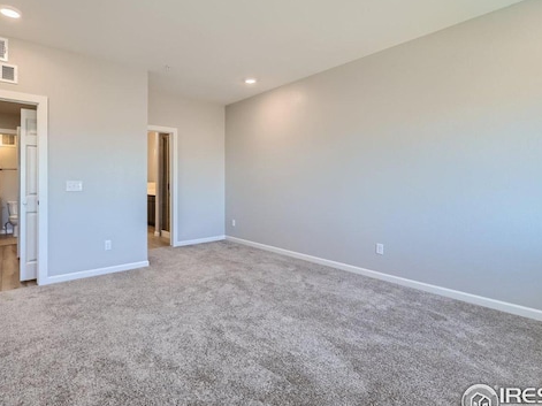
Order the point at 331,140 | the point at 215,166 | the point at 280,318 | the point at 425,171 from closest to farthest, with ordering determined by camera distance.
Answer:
the point at 280,318
the point at 425,171
the point at 331,140
the point at 215,166

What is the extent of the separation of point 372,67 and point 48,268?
4.46 m

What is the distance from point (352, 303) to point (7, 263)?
4.56 metres

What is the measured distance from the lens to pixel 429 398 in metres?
1.76

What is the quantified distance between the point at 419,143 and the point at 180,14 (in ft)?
9.13

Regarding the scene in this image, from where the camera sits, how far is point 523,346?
241 cm

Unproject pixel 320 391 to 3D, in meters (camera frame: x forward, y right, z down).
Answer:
(1.73, 0.26, 1.05)

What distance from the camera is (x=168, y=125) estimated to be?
16.4 ft

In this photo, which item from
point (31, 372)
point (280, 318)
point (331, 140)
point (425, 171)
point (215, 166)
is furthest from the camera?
point (215, 166)

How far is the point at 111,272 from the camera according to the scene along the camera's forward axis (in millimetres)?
3597

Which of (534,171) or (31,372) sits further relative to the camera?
(534,171)

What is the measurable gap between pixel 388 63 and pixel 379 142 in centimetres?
89

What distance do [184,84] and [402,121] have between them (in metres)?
3.12

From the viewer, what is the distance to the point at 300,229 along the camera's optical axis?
182 inches

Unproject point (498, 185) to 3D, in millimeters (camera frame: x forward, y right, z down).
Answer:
(3005, 2042, -165)

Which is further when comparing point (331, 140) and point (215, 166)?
point (215, 166)

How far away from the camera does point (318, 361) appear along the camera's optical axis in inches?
79.9

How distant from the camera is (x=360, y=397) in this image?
1.72 m

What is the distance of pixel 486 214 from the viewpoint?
3.08 meters

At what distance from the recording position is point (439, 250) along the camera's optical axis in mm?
3374

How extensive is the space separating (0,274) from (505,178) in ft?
18.4

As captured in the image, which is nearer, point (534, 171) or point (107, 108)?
point (534, 171)

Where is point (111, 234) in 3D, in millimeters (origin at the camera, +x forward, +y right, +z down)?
(3617, -2077, 397)
